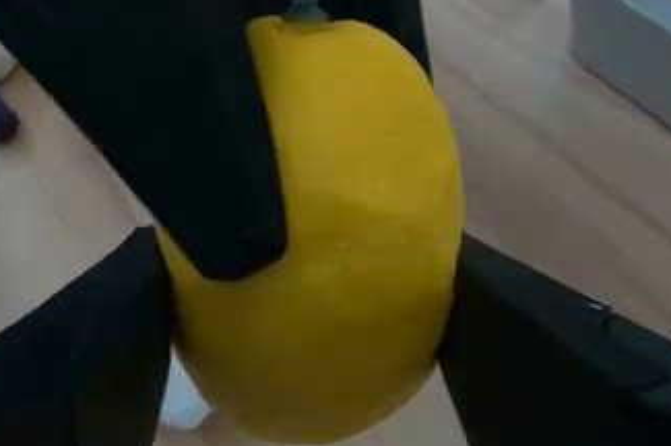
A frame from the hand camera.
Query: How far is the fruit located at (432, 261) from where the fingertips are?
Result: 25 millimetres
